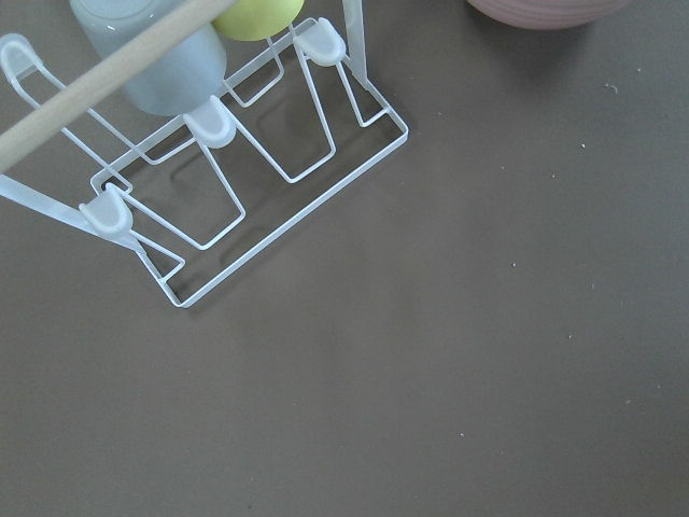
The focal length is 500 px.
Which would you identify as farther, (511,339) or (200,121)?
(511,339)

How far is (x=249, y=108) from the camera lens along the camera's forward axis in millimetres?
418

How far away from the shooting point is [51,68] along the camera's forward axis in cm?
43.8

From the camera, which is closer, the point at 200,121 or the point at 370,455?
the point at 200,121

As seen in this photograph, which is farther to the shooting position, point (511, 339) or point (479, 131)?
point (479, 131)

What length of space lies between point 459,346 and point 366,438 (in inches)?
3.83

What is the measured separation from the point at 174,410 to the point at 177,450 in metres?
0.029

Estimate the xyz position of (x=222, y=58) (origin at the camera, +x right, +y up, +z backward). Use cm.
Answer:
(-8.1, 13.3, -33.0)

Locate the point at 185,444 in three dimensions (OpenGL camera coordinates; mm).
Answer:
(-120, -138, -378)

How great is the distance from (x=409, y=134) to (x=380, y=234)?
0.283ft

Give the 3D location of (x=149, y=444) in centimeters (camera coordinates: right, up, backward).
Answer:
(-14.9, -13.9, -38.0)

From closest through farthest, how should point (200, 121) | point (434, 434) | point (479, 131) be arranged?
point (200, 121) → point (434, 434) → point (479, 131)

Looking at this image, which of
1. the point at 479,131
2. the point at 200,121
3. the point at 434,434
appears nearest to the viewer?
the point at 200,121

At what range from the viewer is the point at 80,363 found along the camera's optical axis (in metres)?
0.393

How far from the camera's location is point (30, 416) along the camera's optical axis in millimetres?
389

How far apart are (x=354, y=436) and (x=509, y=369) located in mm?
125

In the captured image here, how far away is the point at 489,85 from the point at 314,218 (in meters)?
0.179

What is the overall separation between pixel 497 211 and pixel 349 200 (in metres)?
0.117

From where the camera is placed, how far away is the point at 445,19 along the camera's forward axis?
420 millimetres

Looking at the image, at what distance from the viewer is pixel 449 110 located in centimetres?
40.7

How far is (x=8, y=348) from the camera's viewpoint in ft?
1.310

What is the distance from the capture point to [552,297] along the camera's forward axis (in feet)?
1.238

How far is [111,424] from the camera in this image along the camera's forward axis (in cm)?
38.4
